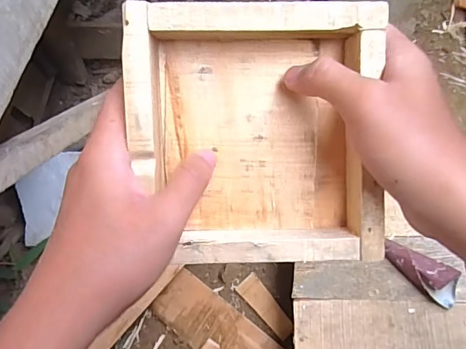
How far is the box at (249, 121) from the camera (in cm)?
25.4
